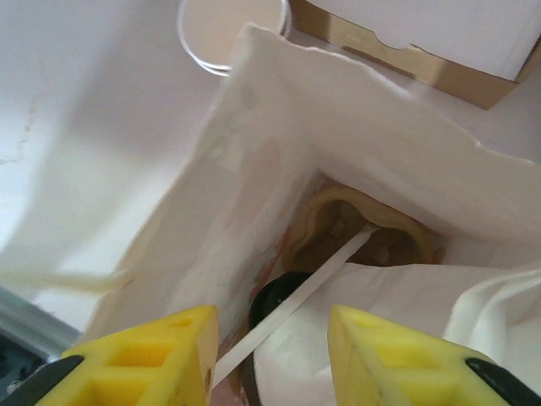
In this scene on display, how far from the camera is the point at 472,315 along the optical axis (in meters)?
0.132

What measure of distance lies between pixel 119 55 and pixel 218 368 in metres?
0.377

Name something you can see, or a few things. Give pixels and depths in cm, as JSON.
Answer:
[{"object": "takeout coffee", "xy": [272, 298], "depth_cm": 22.4}, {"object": "white strip", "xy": [294, 299], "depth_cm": 21.3}]

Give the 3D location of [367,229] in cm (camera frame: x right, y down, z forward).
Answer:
(7.9, 2.1, 26.5)

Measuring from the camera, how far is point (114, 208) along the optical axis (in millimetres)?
380

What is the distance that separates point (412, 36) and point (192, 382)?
32.6 cm

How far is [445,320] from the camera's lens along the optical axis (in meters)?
0.151

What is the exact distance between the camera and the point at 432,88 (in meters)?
0.315

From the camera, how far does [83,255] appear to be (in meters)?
0.384

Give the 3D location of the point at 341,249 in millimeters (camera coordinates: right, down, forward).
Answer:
(54, 35, 246)

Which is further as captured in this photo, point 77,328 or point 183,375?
point 77,328

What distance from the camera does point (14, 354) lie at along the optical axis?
15.37 inches

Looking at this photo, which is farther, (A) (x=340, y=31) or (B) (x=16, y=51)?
(B) (x=16, y=51)

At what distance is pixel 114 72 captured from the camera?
0.395m

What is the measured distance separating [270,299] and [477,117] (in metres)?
0.253

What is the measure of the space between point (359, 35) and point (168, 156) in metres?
0.230

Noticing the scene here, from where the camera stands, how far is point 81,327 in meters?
0.378

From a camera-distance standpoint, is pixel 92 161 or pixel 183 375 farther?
pixel 92 161
